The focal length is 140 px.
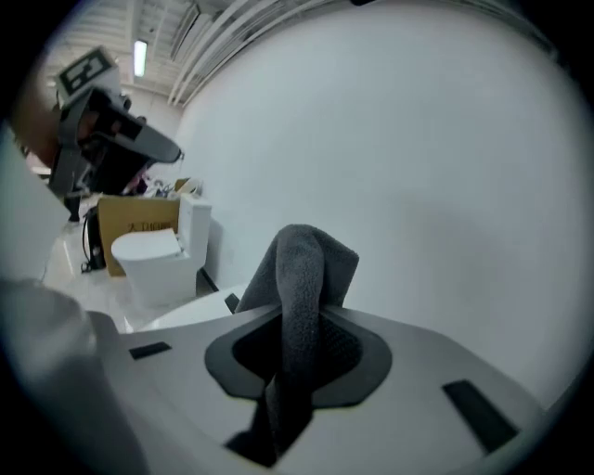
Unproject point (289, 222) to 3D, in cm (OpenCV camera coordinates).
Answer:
(-3.5, -5.7, 51.1)

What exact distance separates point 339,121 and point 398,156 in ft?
0.727

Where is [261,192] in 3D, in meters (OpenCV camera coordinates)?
(-0.165, -0.200, 0.592)

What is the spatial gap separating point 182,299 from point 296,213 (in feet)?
3.341

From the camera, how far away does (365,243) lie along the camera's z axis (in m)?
0.360

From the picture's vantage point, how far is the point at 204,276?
41.74 inches

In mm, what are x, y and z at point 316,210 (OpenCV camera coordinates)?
(55, -89, 443)

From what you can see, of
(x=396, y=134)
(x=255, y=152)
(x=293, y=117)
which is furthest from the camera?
(x=255, y=152)

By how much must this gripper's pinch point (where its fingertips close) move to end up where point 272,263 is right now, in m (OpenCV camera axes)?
(-0.014, -0.032, 0.001)

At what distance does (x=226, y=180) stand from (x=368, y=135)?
77.7 centimetres

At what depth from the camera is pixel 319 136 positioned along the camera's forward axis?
16.26 inches

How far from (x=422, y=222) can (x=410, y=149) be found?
18.8cm

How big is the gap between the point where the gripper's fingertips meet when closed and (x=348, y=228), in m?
0.326

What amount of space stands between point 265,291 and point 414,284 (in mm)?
374

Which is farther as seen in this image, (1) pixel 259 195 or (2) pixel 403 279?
(1) pixel 259 195

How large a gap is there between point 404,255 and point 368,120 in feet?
1.294

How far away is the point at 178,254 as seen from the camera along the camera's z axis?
0.674m

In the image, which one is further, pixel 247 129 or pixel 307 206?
pixel 247 129

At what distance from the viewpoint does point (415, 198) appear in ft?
0.912

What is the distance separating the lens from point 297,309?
82mm

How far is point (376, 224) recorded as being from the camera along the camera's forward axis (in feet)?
1.116

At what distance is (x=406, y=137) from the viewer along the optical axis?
268 mm

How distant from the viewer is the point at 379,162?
320 millimetres

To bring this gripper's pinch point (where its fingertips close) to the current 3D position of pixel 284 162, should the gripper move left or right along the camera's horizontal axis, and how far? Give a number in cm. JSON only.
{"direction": "left", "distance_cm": 4.9}

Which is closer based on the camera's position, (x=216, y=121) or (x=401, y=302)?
(x=401, y=302)

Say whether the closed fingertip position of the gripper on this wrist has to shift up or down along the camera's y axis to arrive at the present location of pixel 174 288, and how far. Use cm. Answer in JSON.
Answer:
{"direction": "down", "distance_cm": 28.2}

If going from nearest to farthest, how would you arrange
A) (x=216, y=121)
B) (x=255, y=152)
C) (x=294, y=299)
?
(x=294, y=299) < (x=255, y=152) < (x=216, y=121)
